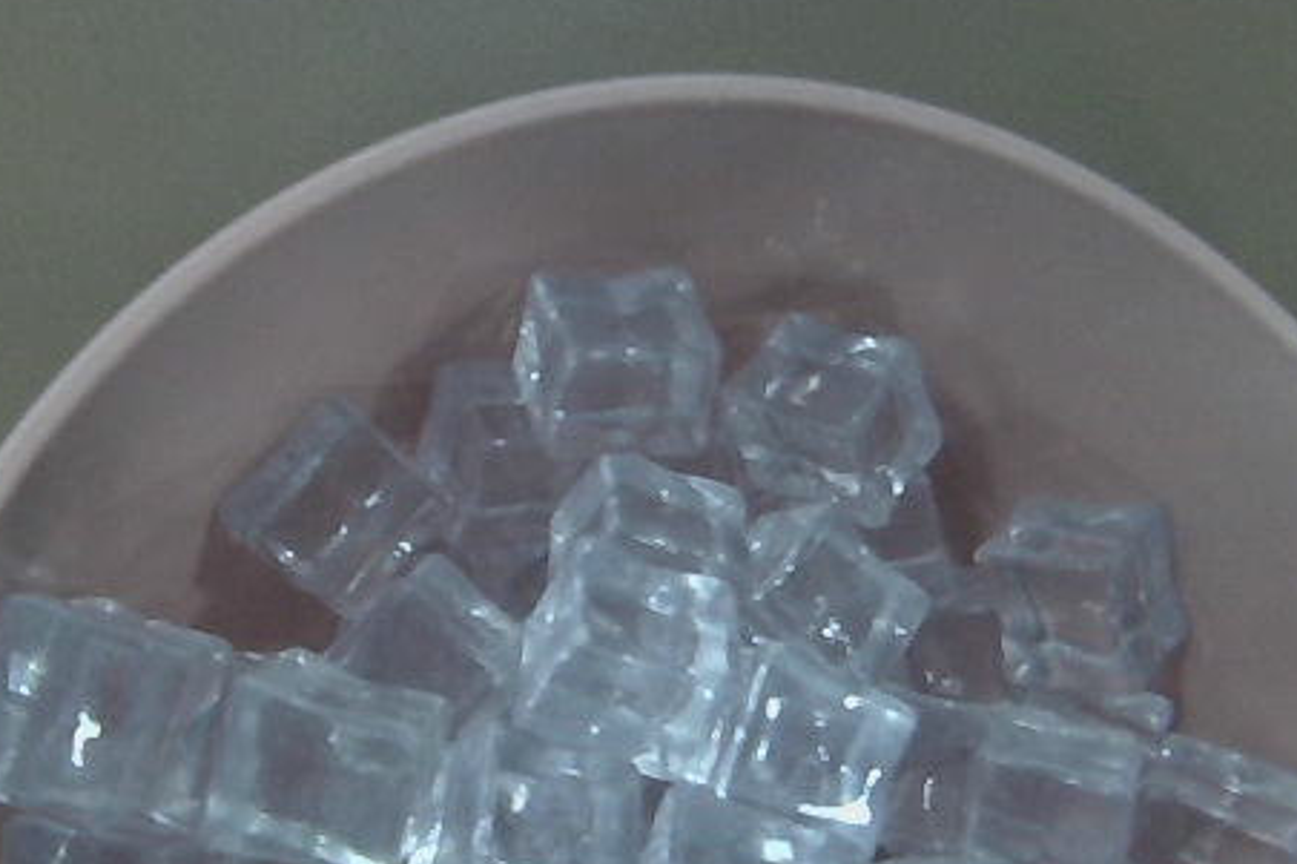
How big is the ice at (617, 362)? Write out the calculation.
Actual size ≈ 3.0 cm
Endpoints: (514, 365), (718, 360)
Apparent size = sqrt((718 - 514)^2 + (365 - 360)^2) = 204 px
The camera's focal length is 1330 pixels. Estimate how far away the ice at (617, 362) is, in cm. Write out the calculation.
Depth = focal length * actual size / apparent size = 1330 * 3.0 / 204 = 19.6 cm
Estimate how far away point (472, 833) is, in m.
0.171
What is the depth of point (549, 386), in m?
0.188
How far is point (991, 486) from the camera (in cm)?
21.5
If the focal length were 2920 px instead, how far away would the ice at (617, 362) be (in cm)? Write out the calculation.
Depth = focal length * actual size / apparent size = 2920 * 3.0 / 204 = 42.9 cm
